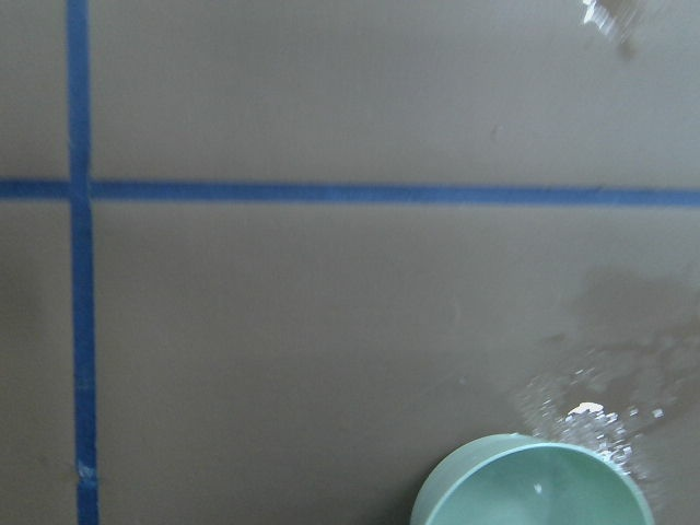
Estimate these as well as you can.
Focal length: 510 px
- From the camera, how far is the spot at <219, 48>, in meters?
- approx. 0.244m
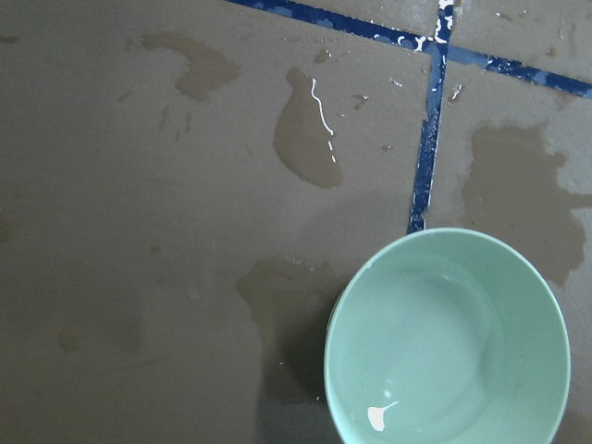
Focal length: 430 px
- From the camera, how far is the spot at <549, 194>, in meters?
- approx. 0.262m
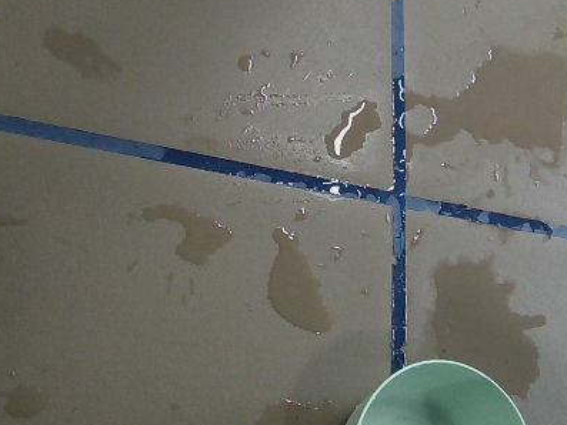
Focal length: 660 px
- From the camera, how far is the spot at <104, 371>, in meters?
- approx. 0.356m
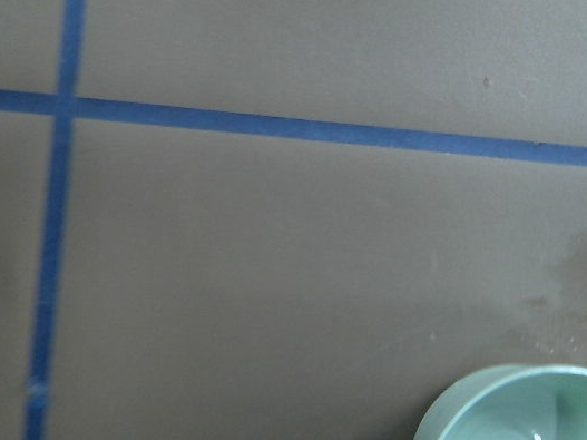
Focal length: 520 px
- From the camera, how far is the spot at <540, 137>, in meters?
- approx. 0.264m
